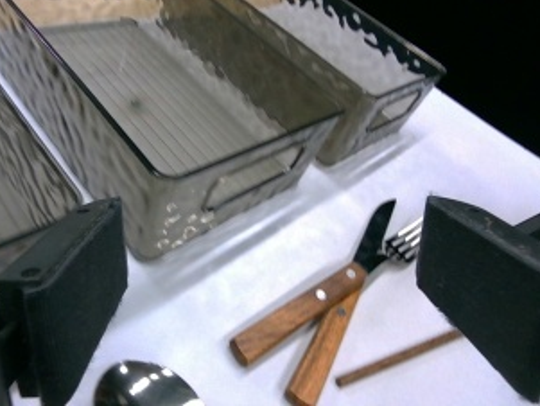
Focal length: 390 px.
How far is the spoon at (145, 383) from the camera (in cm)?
18.2
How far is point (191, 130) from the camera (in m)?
0.318
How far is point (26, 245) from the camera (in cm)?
13.0
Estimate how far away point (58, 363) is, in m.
0.066
